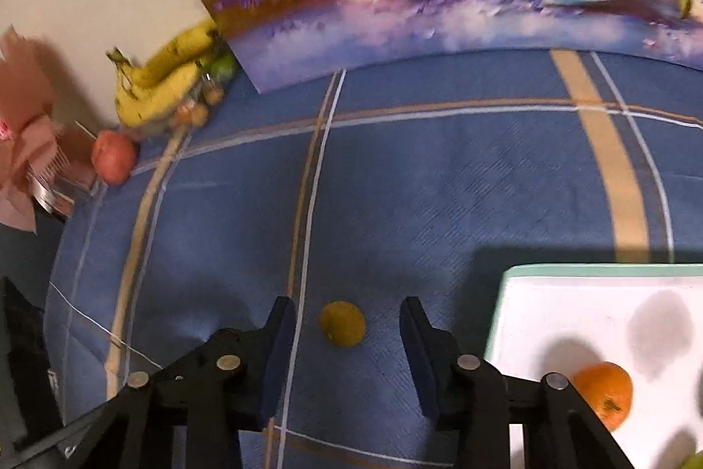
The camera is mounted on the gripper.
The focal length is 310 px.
### Ignore everything else; how wide is the small yellow-brown fruit?
approximately 25 mm

### Find the distance between the small yellow-brown fruit and the camera.
approximately 155 mm

